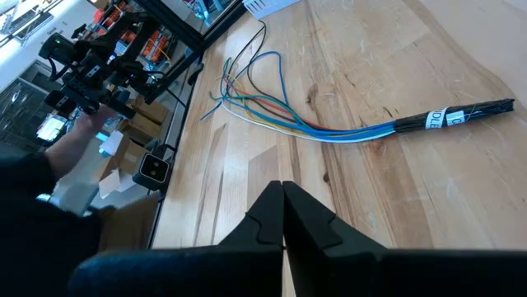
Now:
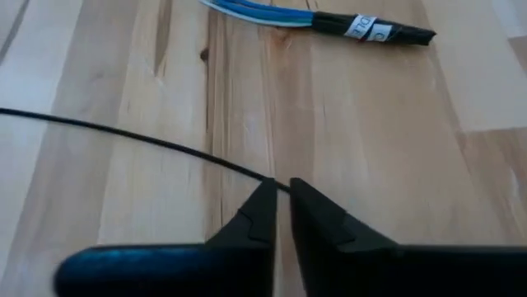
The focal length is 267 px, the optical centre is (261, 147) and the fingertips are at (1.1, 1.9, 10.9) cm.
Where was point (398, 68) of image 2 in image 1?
[490, 139]
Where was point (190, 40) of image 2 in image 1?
[314, 170]
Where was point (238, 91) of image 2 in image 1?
[356, 198]
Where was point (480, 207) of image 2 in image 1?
out of view
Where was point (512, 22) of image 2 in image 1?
out of view
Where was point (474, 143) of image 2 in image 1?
out of view
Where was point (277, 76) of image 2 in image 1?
[382, 178]
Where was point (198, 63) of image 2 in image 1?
[323, 184]
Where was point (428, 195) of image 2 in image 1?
out of view
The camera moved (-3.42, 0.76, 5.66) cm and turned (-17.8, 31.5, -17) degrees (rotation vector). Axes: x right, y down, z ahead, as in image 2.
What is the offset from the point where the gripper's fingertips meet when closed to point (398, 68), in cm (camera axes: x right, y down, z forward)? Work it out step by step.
Same point in image 1: (490, 139)
Lens distortion: small
Without the rotation = (490, 139) rotated by (17.8, -31.5, 17) degrees = (312, 99)
Disparity in x = 312 - 398 = -86 px
Pixels from centre = 312 - 261 = 51 px
Depth = (focal length * move right - pixels from centre * move ahead) / disparity = (267 * (-3.42) - 51 * 5.66) / (-86) = (-913.14 - 288.66) / (-86) = -1201.8 / (-86) = 14.0 cm
Right of the camera = (x - centre x) * depth / focal length = (398 - 261) * 14.0 / 267 = 7.2 cm
Down from the camera = (y - centre y) * depth / focal length = (68 - 147) * 14.0 / 267 = -4.1 cm
From the fingertips = (right, down, depth) - fingertips = (7.2, -4.1, 14.0) - (1.1, 1.9, 10.9) = (6.1, -6.0, 3.1) cm
Would the fingertips close on that exact spot? no
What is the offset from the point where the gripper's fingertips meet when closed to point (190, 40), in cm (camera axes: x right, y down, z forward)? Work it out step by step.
Same point in image 1: (314, 170)
Lens distortion: small
Without the rotation = (314, 170) rotated by (17.8, -31.5, 17) degrees = (166, 76)
Disparity in y = 76 - 40 = 36 px
Pixels from centre = 76 - 147 = -71 px
Depth = (focal length * move down - pixels from centre * move ahead) / disparity = (267 * 0.76 - (-71) * 5.66) / 36 = (202.92 - (-401.86)) / 36 = 604.78 / 36 = 16.8 cm
Right of the camera = (x - centre x) * depth / focal length = (190 - 261) * 16.8 / 267 = -4.5 cm
Down from the camera = (y - centre y) * depth / focal length = (40 - 147) * 16.8 / 267 = -6.7 cm
From the fingertips = (right, down, depth) - fingertips = (-4.5, -6.7, 16.8) - (1.1, 1.9, 10.9) = (-5.6, -8.6, 5.9) cm
Would the fingertips close on that exact spot? no
